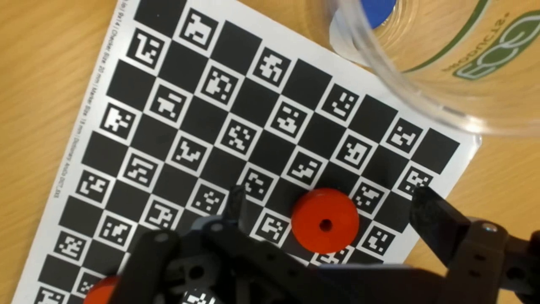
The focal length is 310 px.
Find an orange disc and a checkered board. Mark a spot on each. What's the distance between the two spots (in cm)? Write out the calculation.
Orange disc: pixel (325, 221), depth: about 17.3 cm
Checkered board: pixel (225, 106), depth: about 16.1 cm
Offset across the image: about 8.2 cm
Depth offset = 17.3 - 16.1 = 1.2 cm
Total distance = sqrt(offset across the image^2 + depth offset^2) = sqrt(8.2^2 + 1.2^2) = 8.3 cm
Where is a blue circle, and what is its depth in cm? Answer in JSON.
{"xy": [376, 14], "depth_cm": 15.3}
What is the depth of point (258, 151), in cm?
16.7
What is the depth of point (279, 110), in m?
0.162
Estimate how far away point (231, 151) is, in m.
0.167
